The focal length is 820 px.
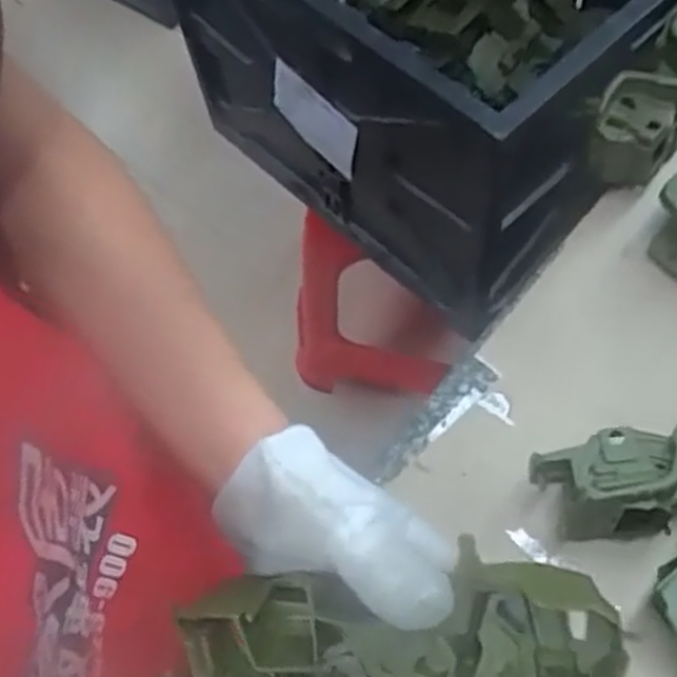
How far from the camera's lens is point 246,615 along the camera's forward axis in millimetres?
337

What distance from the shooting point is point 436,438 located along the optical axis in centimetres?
58.5

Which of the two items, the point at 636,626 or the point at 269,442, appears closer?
the point at 269,442

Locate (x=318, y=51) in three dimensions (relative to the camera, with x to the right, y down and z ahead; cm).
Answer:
(-1.5, -23.6, 68.4)

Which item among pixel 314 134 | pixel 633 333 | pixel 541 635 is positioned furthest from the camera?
pixel 314 134

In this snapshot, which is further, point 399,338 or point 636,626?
point 399,338

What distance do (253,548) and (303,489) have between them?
4.1 cm

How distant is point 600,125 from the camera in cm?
60.9

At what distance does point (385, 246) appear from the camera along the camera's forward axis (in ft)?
2.927

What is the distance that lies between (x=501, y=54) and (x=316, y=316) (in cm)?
47.7

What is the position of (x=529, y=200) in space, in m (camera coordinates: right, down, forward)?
(0.161, -0.115, 0.687)

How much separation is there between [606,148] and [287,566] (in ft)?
1.409

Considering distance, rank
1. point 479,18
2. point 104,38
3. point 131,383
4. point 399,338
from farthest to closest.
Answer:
point 104,38, point 399,338, point 479,18, point 131,383

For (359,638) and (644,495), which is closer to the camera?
(359,638)

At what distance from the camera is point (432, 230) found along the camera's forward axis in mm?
785

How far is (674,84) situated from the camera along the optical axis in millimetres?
605

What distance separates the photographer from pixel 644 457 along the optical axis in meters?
0.498

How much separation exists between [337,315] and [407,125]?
55.4cm

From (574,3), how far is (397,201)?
401mm

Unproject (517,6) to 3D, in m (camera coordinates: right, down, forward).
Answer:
(0.207, -0.380, 0.948)

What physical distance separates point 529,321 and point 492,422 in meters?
0.090

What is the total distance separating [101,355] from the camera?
0.364 metres

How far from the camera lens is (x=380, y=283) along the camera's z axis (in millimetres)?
1153
